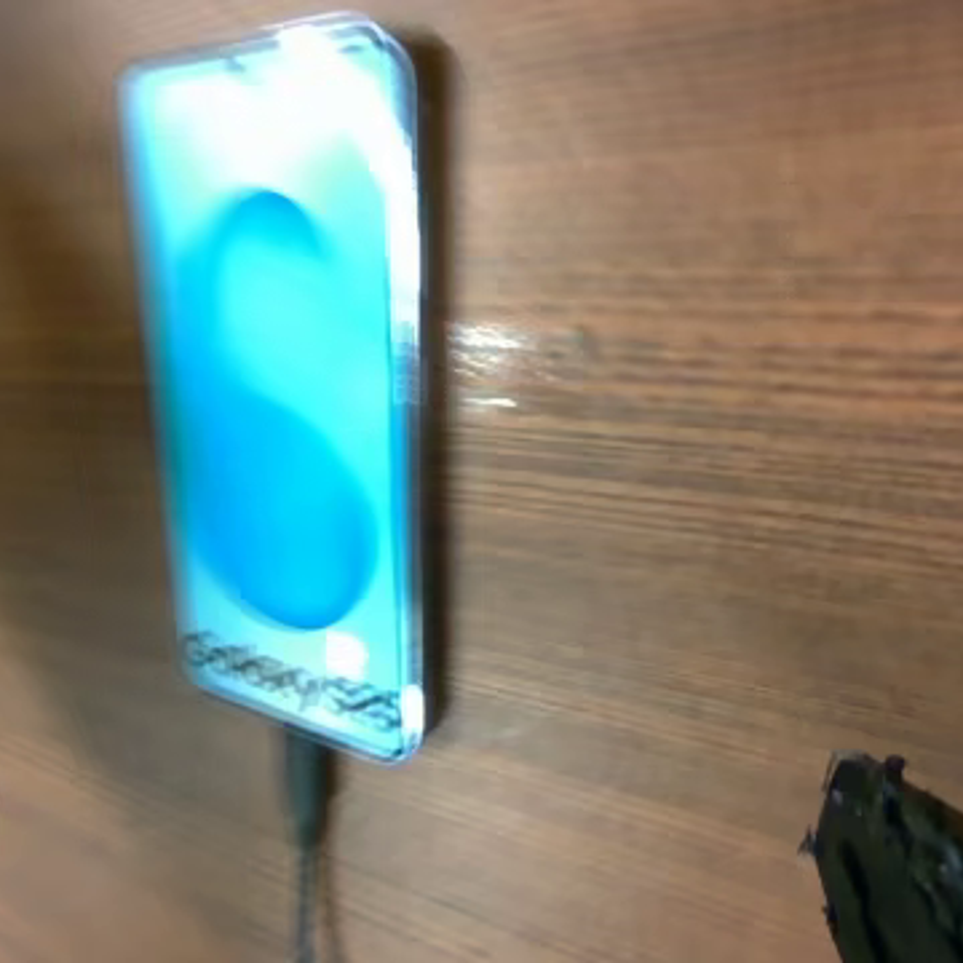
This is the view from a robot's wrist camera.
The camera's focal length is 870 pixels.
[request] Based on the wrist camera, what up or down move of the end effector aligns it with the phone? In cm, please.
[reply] up 6.5
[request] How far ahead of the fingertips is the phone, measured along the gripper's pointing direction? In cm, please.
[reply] 10.7
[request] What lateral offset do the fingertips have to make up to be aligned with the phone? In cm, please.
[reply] left 2.6
